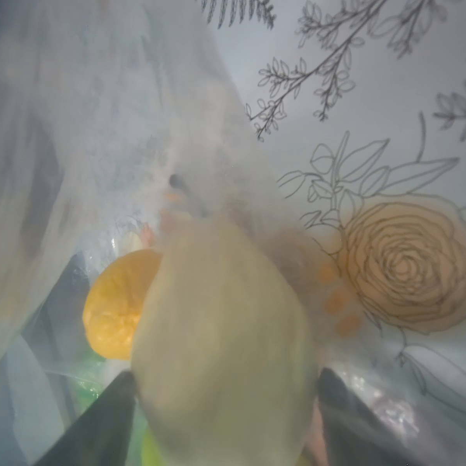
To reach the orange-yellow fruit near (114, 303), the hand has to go left.
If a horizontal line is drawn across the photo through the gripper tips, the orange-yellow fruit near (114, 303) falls above it.
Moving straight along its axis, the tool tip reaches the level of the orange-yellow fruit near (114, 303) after 4.5 centimeters.
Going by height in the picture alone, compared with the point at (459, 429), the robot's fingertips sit higher.
